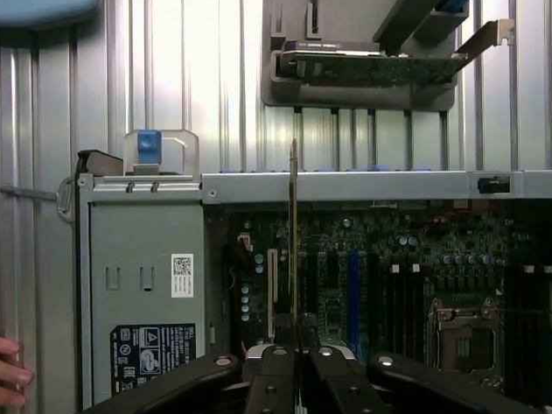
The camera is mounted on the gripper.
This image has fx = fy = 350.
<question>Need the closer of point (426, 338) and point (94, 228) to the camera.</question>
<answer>point (94, 228)</answer>
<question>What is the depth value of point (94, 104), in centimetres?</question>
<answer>36.3 cm</answer>
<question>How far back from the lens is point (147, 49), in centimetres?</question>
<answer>36.5 cm</answer>
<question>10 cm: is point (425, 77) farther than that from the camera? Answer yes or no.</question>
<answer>yes</answer>
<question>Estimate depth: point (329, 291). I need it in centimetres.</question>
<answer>34.9 cm</answer>
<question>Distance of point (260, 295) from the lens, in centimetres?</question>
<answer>34.5 cm</answer>
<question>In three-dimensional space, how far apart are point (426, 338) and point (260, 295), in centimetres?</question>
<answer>17.6 cm</answer>
